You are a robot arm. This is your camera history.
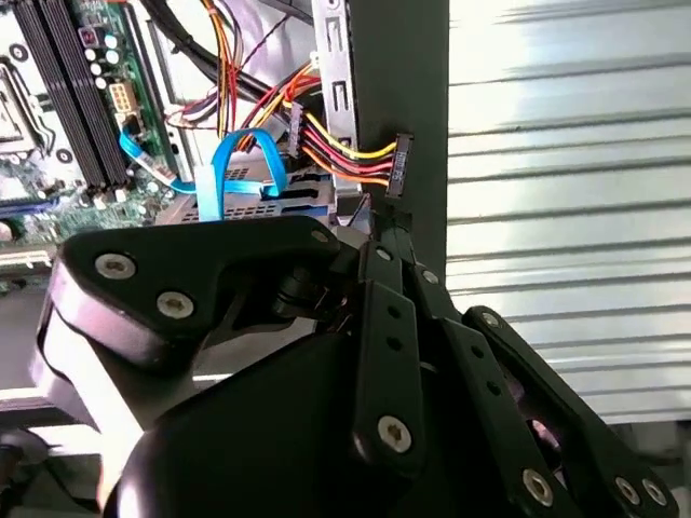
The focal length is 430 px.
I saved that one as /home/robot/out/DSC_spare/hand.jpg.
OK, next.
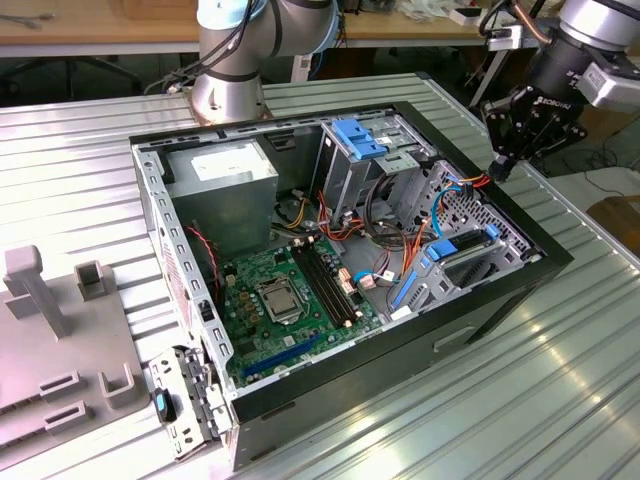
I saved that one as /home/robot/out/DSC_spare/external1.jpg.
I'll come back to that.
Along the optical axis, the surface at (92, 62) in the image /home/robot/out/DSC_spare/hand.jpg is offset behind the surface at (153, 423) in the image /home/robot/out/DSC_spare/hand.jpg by twenty-four centimetres.
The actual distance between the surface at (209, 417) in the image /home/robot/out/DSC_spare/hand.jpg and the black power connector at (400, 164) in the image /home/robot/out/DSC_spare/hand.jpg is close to thirteen centimetres.
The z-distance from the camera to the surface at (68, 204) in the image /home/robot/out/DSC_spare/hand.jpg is thirty-six centimetres.
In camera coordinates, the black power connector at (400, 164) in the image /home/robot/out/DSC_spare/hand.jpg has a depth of sixteen centimetres.
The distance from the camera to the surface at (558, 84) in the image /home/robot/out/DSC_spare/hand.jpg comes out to thirty-three centimetres.
